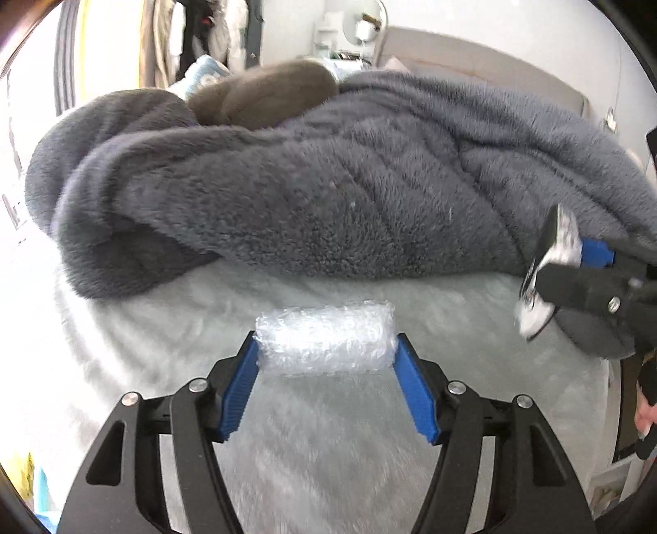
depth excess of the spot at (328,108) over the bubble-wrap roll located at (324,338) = 141 mm
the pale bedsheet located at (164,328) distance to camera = 153 mm
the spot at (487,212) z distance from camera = 200 mm
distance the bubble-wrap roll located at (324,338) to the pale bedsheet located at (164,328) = 128 mm
